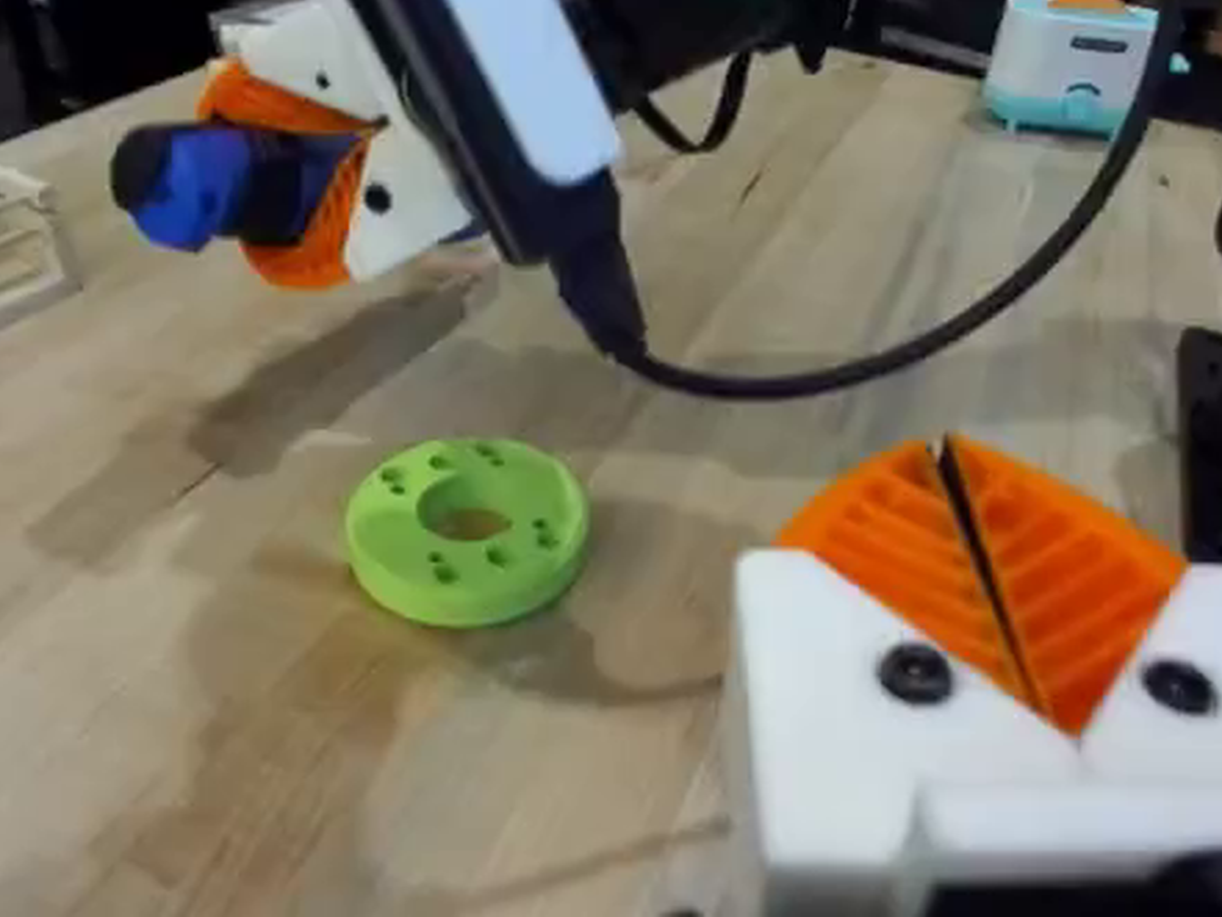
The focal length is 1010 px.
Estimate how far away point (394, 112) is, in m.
0.321
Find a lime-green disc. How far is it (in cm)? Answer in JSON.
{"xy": [466, 513], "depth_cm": 39.4}
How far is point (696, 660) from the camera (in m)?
0.353
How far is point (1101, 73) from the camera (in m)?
0.772
